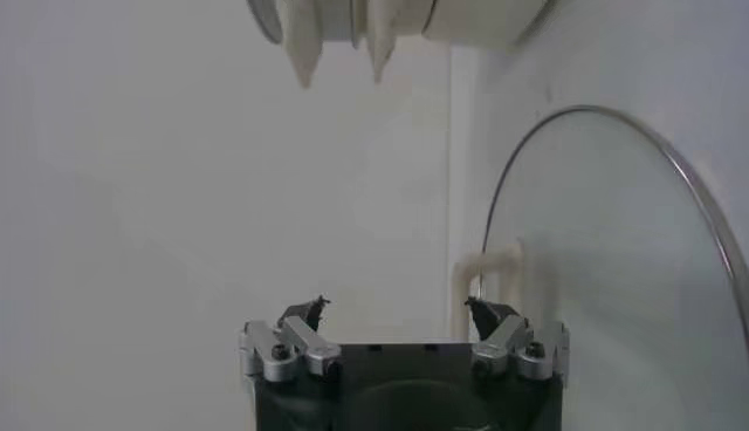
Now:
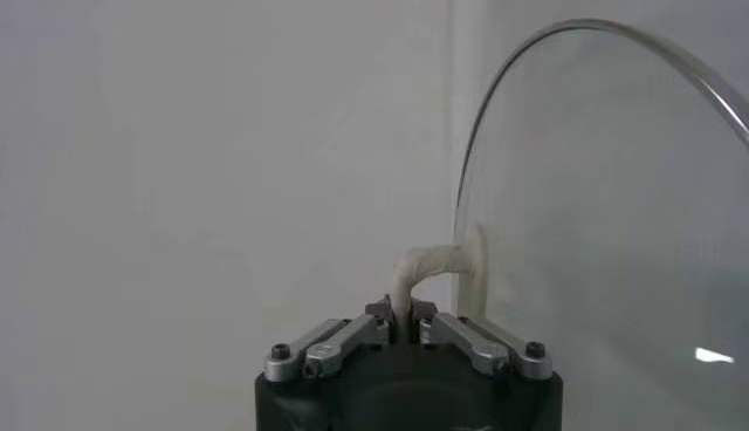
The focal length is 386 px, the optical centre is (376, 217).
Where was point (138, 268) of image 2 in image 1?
[159, 303]
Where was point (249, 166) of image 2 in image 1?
[262, 214]
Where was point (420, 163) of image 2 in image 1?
[411, 213]
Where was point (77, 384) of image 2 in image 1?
[94, 411]
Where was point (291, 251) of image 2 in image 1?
[296, 289]
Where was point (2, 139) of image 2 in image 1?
[52, 188]
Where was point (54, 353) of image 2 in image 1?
[76, 380]
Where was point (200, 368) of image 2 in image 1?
[208, 397]
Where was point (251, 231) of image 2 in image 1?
[261, 271]
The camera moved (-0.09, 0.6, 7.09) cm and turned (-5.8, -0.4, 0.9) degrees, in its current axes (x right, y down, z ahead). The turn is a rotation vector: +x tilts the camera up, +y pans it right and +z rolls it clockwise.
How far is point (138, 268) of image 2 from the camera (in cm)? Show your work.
In image 1: (159, 303)
Lens distortion: small
Without the rotation = (159, 303) rotated by (5.8, 0.4, -0.9) degrees = (167, 266)
Disparity in x = 167 − 138 = 29 px
Pixels from centre = 167 − 376 = -209 px
Depth = (focal length × move right − pixels from centre × move ahead) ÷ disparity = (386 × (-0.09) − (-209) × 7.09) ÷ 29 = (-34.74 − (-1481.81)) ÷ 29 = 1447.07 ÷ 29 = 49.9 cm
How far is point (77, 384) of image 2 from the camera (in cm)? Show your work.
In image 1: (94, 411)
Lens distortion: small
Without the rotation = (94, 411) rotated by (5.8, 0.4, -0.9) degrees = (113, 368)
Disparity in x = 113 − 77 = 36 px
Pixels from centre = 113 − 376 = -263 px
Depth = (focal length × move right − pixels from centre × move ahead) ÷ disparity = (386 × (-0.09) − (-263) × 7.09) ÷ 36 = (-34.74 − (-1864.67)) ÷ 36 = 1829.93 ÷ 36 = 50.8 cm
